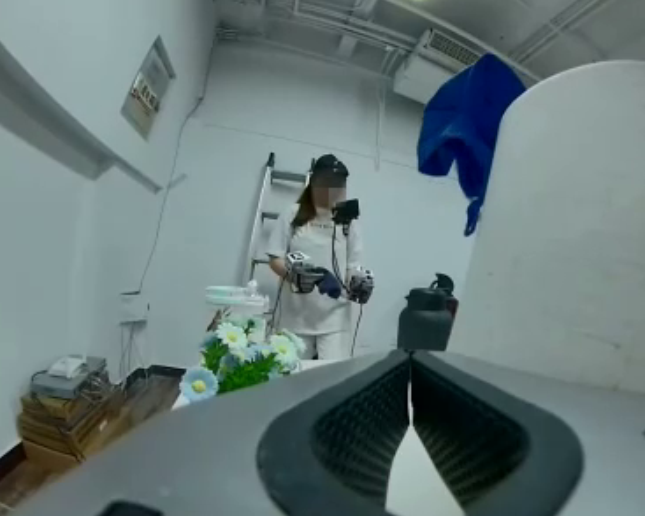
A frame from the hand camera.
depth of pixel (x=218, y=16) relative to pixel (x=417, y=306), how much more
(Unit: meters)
1.35
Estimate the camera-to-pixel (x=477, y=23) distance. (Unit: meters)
1.67
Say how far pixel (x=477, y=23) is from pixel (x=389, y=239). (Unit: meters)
2.40
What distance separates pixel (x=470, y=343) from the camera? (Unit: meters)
0.12
